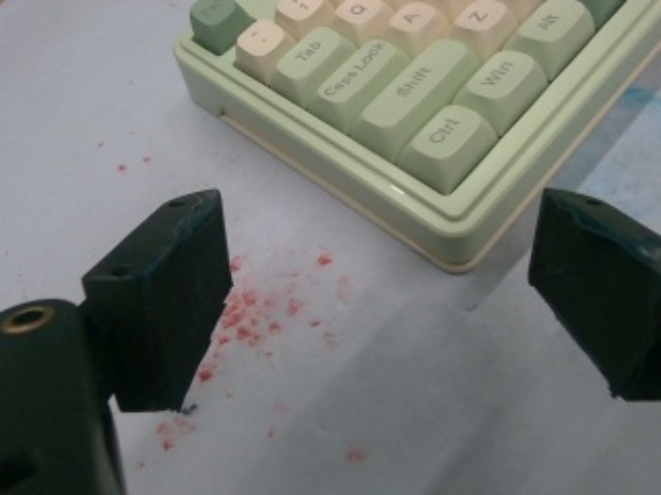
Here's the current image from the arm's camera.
Say someone nudges the key @ 449,145 straight away from the middle of the picture. Would it slide right or left?
Right.
Would a person facing the camera need to reach to their right to get the key @ 449,145?
No.
